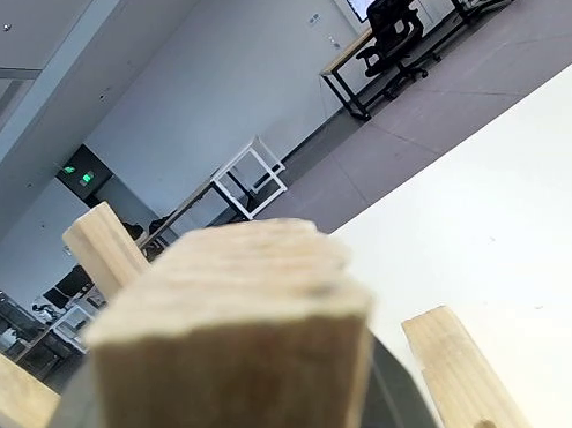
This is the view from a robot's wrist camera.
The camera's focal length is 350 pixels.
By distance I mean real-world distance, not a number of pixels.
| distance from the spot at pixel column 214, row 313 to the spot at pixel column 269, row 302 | 0.9 cm |
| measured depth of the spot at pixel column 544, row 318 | 22.0 cm |
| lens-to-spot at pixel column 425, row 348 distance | 22.7 cm |
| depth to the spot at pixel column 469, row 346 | 21.6 cm |
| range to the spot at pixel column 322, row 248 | 7.8 cm |
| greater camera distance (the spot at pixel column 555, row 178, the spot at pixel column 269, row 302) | the spot at pixel column 555, row 178 |
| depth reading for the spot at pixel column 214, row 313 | 5.0 cm |
